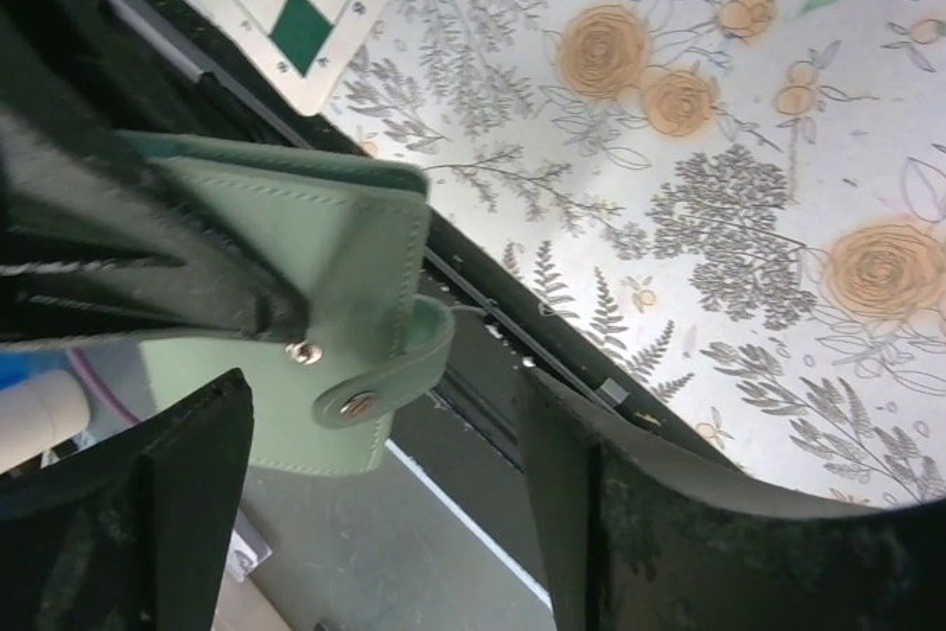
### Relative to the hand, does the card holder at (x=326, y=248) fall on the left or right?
Left.

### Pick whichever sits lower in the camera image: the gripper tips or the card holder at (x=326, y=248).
The gripper tips.

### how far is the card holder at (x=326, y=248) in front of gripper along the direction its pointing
Roughly 1.8 cm.

